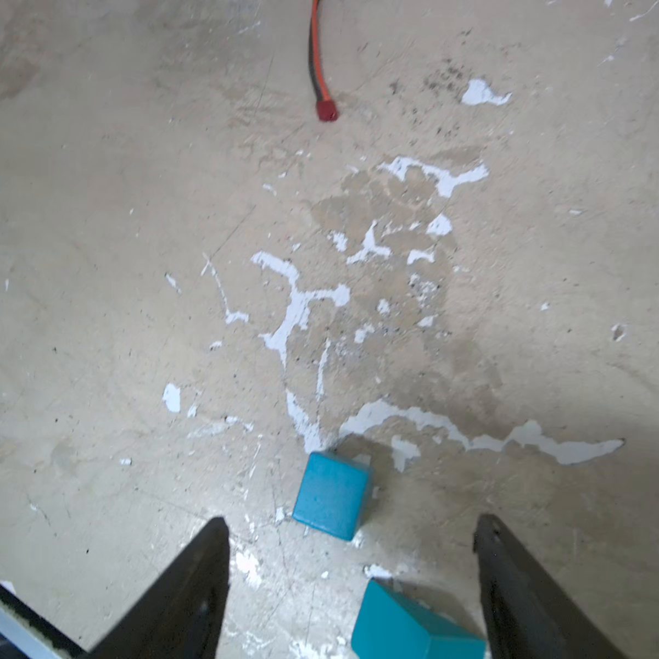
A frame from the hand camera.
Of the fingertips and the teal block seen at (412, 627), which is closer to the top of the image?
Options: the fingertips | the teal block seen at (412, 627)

the fingertips

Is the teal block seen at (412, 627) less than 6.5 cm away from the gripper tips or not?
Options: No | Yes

No

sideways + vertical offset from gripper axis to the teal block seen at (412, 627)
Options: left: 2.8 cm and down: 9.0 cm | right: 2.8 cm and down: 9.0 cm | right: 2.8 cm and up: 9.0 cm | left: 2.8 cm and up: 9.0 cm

right: 2.8 cm and down: 9.0 cm

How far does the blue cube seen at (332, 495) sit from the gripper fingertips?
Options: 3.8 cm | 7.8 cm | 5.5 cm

7.8 cm

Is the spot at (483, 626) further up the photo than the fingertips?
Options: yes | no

no

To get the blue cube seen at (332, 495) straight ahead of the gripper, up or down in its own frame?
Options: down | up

down

